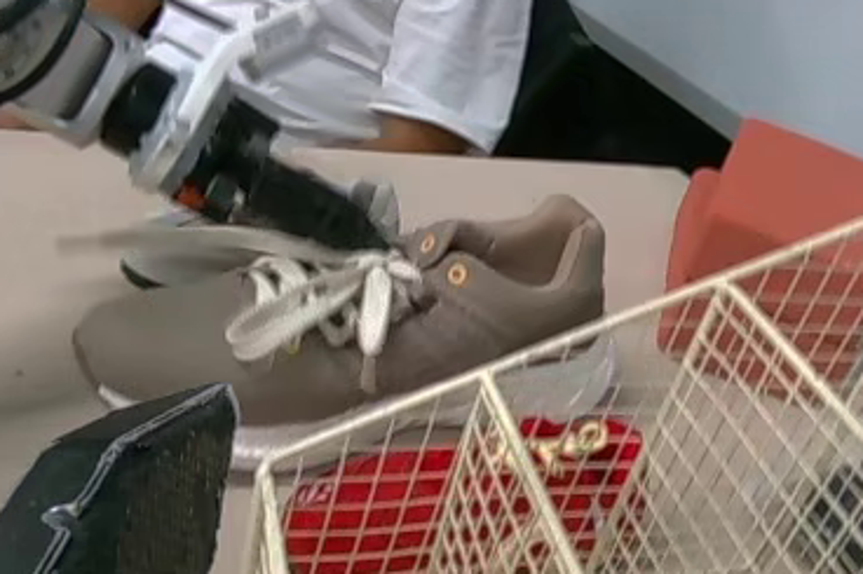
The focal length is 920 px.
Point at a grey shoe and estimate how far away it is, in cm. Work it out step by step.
Pixel: (315, 331)
Edges: (104, 398), (573, 201)
Apparent size = sqrt((573 - 104)^2 + (398 - 201)^2) = 509 px
Actual size: about 23.2 cm
Depth = focal length * actual size / apparent size = 920 * 23.2 / 509 = 41.9 cm
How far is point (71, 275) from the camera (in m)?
0.48
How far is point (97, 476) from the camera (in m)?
0.07
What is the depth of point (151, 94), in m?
0.41
